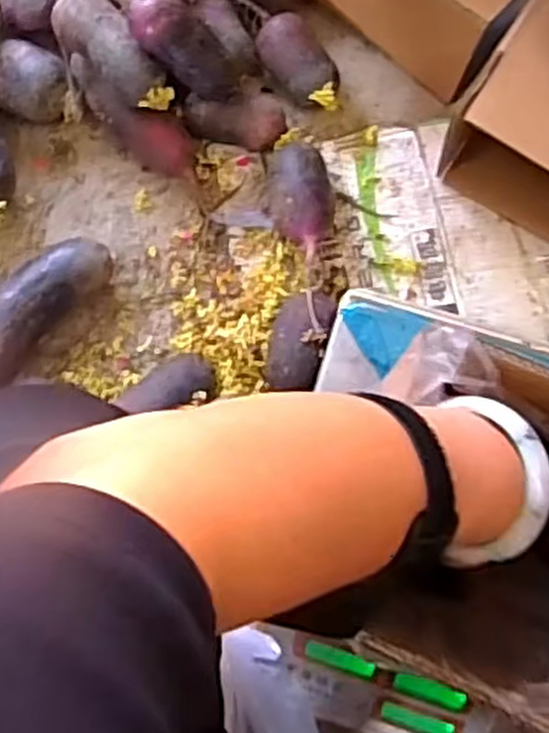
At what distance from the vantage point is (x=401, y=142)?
77.2 centimetres

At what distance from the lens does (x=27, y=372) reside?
0.738 m

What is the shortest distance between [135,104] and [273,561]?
55.8cm

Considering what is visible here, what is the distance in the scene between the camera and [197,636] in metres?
0.208

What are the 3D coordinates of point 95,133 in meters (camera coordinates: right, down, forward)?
(-0.186, -0.243, 0.793)

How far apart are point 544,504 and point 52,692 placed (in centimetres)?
25.5

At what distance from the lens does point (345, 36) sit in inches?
31.67

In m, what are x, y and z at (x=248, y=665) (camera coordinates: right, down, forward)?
(-0.018, 0.193, 0.591)

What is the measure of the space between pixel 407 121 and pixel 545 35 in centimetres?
17.0

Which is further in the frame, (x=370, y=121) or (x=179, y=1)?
(x=370, y=121)

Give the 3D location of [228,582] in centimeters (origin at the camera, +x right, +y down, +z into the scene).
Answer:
(-1.2, 5.4, 22.7)

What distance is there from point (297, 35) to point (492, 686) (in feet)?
1.923

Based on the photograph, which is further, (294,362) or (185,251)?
(185,251)

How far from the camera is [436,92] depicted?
2.457 feet

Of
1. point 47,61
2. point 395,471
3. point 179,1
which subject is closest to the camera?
point 395,471

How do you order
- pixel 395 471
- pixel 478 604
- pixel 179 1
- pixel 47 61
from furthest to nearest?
pixel 47 61 → pixel 179 1 → pixel 478 604 → pixel 395 471

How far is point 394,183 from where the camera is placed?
766 mm

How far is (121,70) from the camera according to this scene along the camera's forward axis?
0.686m

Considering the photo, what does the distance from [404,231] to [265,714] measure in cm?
41.6

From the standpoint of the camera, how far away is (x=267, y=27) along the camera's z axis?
0.746 metres

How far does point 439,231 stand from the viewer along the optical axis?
75.5cm

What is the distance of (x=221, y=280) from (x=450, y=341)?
39.5cm

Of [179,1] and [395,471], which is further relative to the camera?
[179,1]
